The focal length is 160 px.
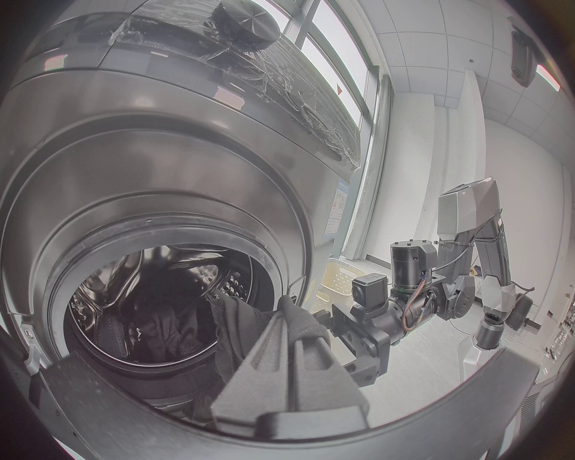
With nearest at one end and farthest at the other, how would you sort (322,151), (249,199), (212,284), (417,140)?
(249,199) → (322,151) → (212,284) → (417,140)

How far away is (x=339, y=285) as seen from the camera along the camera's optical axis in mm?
917

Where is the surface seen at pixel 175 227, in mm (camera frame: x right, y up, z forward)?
(-84, 2, 102)

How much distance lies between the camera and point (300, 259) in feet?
0.85

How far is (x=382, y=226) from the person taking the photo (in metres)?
2.04

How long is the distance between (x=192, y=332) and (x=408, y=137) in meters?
2.87

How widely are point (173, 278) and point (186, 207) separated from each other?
0.39 m

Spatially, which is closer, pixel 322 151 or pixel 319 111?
pixel 319 111

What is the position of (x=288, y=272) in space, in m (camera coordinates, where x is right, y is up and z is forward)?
(0.003, -0.069, 0.251)

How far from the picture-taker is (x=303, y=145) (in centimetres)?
16.3

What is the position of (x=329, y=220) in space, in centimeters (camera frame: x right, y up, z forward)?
(7.7, 1.7, 27.6)

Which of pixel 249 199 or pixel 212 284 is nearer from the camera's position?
pixel 249 199

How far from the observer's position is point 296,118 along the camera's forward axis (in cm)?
14.0

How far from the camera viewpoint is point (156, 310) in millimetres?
243

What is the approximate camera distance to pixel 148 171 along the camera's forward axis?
0.263 feet

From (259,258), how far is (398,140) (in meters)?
2.65

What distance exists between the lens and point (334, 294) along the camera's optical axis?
0.57 metres

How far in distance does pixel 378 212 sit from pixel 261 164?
2348mm

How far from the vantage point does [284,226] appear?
203mm

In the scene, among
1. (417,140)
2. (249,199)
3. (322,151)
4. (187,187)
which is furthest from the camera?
(417,140)

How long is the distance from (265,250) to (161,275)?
362 mm

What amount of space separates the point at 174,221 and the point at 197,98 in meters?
0.09
